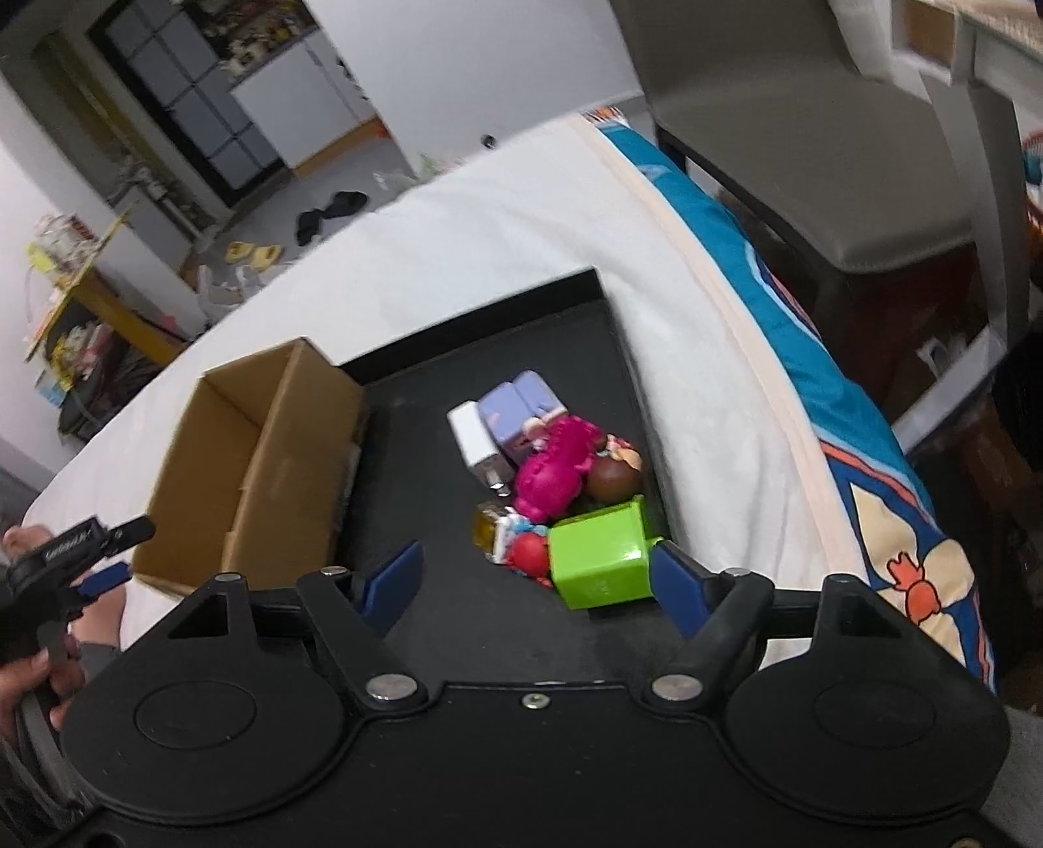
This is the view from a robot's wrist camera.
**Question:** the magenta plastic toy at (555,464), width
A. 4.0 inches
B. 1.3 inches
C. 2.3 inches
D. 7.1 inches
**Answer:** B.

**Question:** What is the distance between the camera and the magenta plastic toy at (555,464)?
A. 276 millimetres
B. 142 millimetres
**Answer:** A.

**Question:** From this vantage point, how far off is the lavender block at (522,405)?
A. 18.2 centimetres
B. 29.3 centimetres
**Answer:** B.

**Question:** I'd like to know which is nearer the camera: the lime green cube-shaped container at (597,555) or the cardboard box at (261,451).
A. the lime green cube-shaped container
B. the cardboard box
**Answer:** A.

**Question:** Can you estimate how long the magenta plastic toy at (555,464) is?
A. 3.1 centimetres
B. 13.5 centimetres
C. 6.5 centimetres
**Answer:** C.

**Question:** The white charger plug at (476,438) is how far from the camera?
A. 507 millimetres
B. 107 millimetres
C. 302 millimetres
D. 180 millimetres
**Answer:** C.

